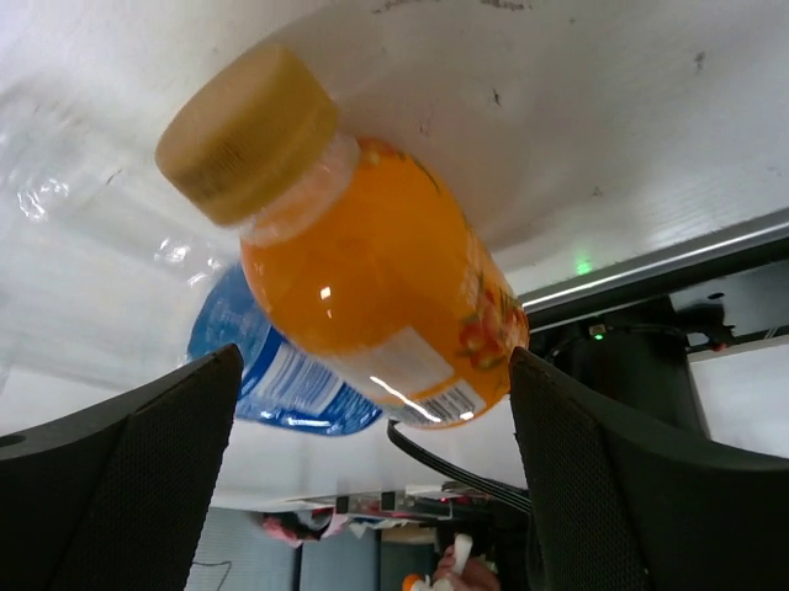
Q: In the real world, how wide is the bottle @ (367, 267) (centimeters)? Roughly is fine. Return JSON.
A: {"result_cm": 6}
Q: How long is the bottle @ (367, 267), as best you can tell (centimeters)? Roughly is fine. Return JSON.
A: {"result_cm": 12}
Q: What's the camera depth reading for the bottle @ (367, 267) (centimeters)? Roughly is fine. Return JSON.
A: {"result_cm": 12}
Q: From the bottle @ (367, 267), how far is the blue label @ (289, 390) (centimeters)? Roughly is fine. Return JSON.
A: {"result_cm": 8}
